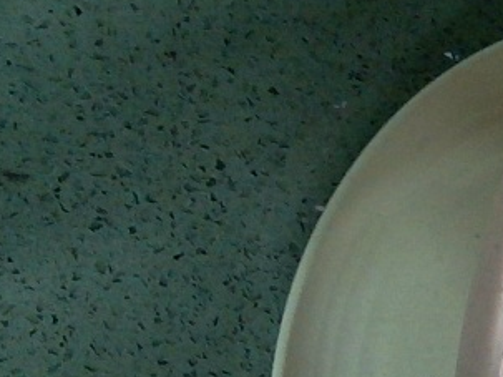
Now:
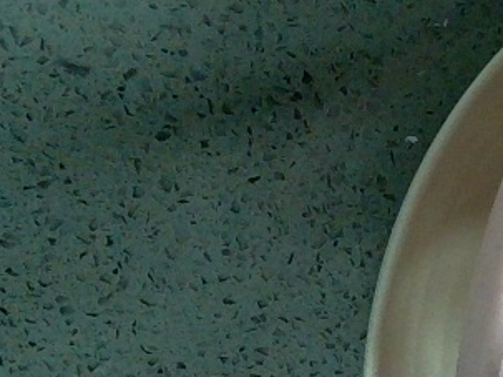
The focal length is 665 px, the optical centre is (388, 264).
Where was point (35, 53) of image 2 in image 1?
out of view
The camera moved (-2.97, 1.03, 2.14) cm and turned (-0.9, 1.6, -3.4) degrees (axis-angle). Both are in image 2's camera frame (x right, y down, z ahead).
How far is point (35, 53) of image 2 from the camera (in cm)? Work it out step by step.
Match in image 1: out of view, so can't triangulate
Depth by eye ~ 13.1 cm
